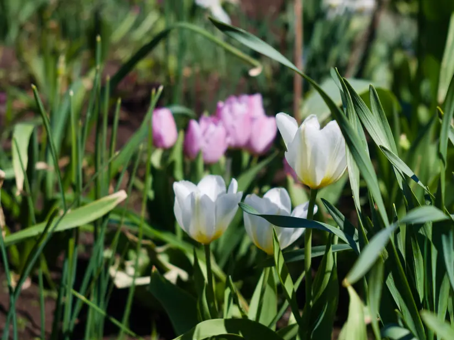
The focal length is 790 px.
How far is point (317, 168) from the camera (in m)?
0.630
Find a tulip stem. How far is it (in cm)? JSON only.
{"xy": [308, 257], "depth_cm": 64.2}
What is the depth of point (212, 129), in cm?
88.9
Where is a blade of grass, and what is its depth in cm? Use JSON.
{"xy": [50, 143], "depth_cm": 69.2}
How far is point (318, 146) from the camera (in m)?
0.621
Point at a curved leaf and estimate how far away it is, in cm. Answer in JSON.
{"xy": [72, 217], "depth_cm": 73.5}
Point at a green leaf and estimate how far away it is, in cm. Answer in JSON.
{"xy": [333, 108], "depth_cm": 55.6}
